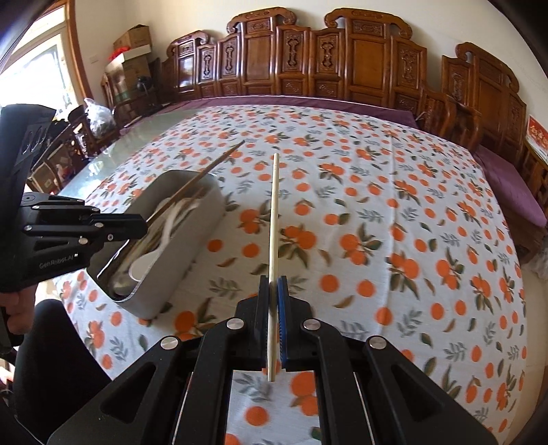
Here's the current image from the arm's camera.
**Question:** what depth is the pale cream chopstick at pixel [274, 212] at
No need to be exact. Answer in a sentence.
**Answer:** From the lens, the pale cream chopstick at pixel [274, 212] is about 16 cm away.

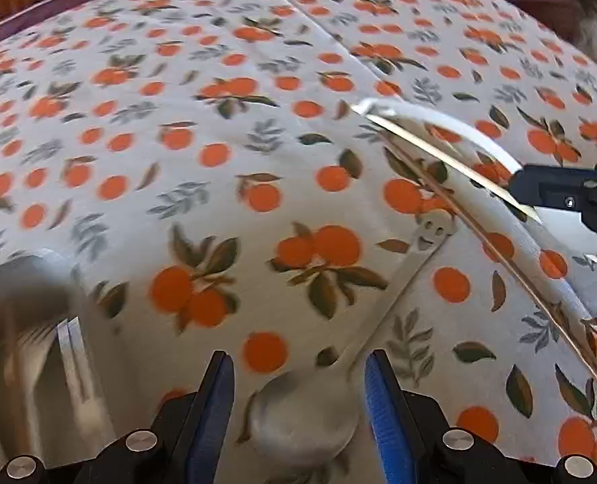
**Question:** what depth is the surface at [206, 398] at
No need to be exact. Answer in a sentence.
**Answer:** From the lens, the surface at [206, 398] is about 10 cm away.

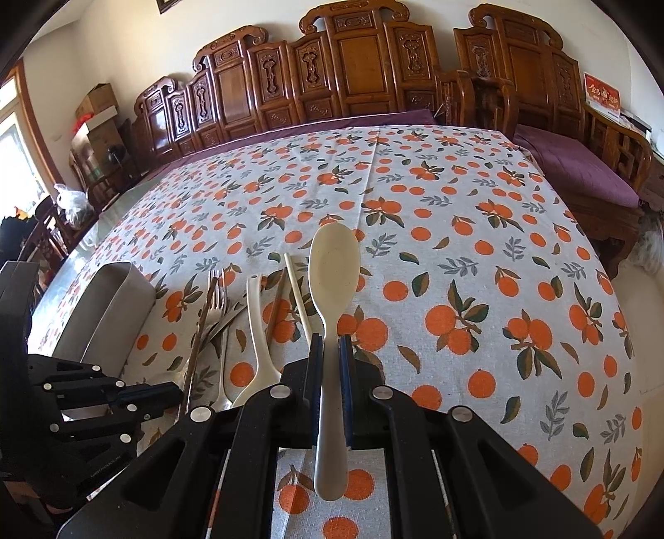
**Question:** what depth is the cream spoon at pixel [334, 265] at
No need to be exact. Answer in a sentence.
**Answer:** From the lens, the cream spoon at pixel [334, 265] is about 15 cm away.

